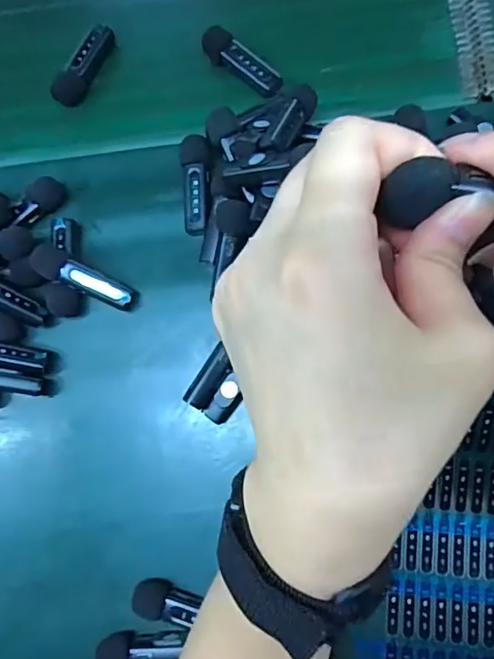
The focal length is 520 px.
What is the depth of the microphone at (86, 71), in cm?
36.9
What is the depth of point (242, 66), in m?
0.35
